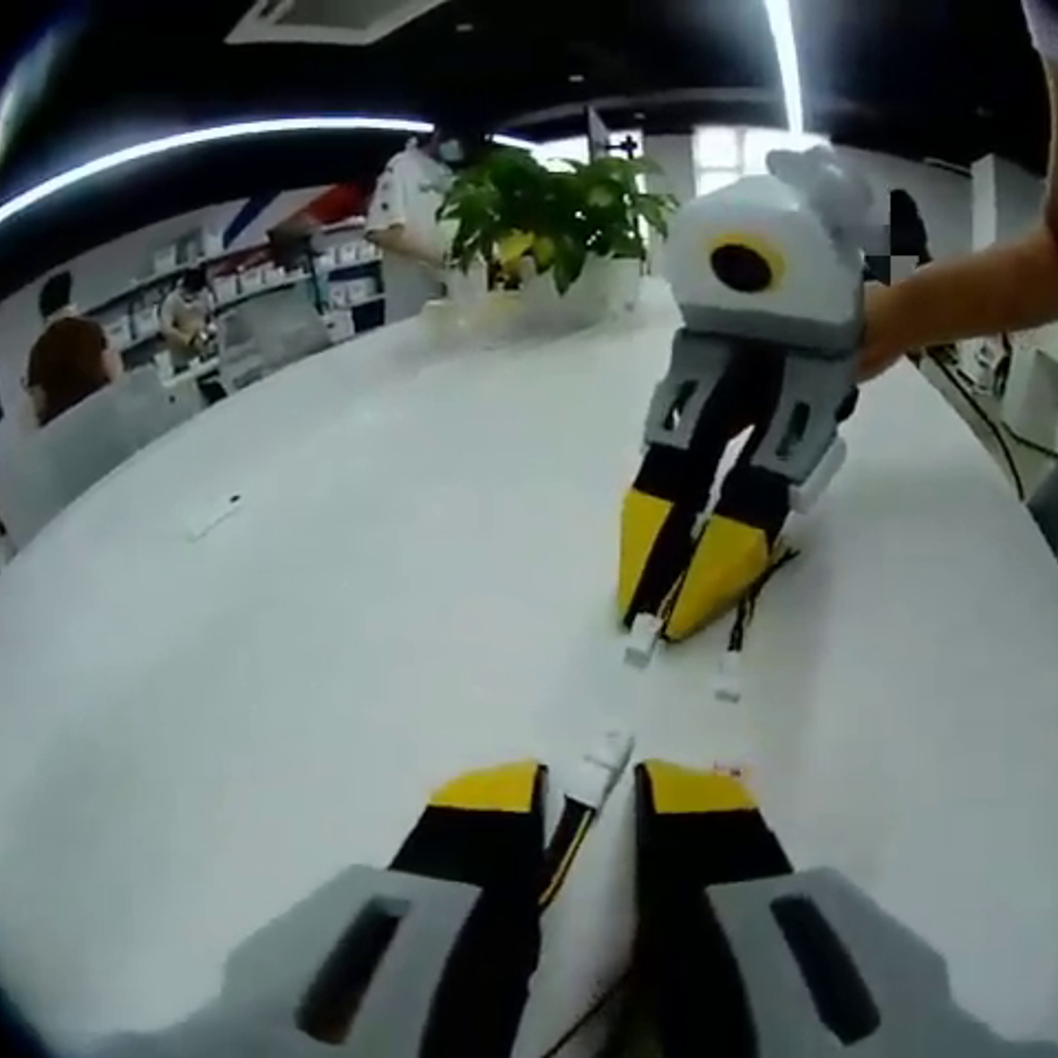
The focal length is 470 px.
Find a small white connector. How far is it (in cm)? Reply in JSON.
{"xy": [642, 638], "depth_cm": 16.6}
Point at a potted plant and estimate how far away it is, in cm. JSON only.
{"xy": [554, 232], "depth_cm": 54.1}
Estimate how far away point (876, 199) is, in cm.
11.6
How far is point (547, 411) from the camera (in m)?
0.374
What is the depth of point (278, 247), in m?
2.810
